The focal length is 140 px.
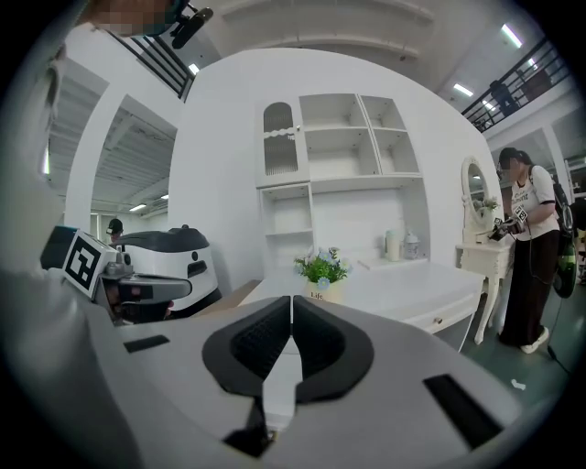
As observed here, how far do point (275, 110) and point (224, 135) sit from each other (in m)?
0.608

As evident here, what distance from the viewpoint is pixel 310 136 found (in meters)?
0.755

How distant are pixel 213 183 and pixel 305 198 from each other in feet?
2.564

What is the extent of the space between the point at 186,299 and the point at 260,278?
51.7cm

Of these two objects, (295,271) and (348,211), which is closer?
(295,271)

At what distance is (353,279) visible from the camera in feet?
1.942

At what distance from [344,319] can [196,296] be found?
85.0 cm

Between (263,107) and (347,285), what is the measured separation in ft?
3.724

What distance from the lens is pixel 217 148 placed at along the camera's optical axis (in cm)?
104.4

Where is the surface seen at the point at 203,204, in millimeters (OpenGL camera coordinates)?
(-774, 222, -1059)

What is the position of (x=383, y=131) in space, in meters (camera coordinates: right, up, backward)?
(0.550, 0.612, -0.661)

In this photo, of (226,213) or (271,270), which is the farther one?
(226,213)

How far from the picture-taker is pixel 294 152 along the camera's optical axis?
69.7cm

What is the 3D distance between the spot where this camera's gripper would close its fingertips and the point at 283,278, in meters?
0.633

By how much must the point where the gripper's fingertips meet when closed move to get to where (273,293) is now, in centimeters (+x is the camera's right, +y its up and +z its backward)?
(-7.7, -20.3, -42.6)

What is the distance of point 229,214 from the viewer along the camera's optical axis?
3.336 feet

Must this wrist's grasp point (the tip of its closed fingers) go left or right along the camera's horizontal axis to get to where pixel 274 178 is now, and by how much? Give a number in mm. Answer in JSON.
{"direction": "left", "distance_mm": 98}

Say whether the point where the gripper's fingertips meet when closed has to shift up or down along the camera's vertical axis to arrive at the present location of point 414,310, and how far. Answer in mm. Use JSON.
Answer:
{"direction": "down", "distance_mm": 193}

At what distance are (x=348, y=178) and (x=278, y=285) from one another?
2.121 feet

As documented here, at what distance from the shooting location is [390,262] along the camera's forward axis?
2.343ft

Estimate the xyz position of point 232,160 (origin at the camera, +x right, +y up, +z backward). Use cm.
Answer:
(-50.9, 57.5, -101.7)

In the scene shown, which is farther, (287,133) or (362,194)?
(362,194)

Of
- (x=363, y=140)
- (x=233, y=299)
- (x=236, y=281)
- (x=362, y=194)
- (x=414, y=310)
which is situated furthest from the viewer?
(x=236, y=281)

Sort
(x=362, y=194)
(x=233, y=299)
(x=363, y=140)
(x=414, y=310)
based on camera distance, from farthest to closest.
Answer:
(x=362, y=194)
(x=363, y=140)
(x=233, y=299)
(x=414, y=310)

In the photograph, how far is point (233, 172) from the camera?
1.013 meters

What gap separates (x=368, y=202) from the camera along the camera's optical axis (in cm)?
89.0

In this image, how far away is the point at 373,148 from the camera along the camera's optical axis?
0.666m
